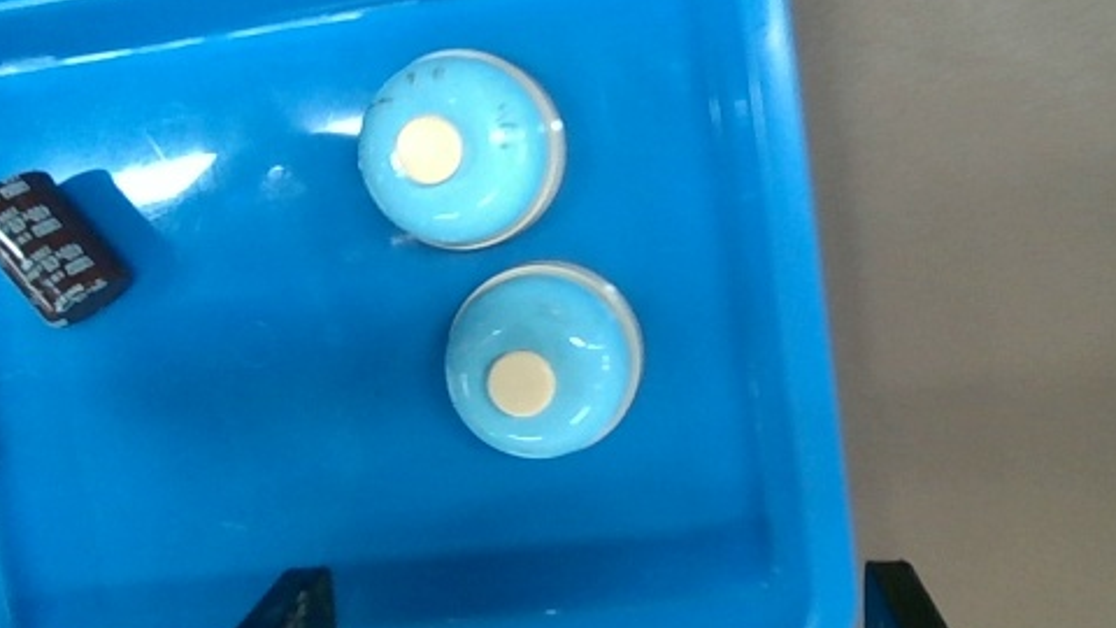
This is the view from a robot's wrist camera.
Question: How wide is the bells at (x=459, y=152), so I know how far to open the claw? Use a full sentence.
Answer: Side to side, the width of the bells at (x=459, y=152) is about 63 mm.

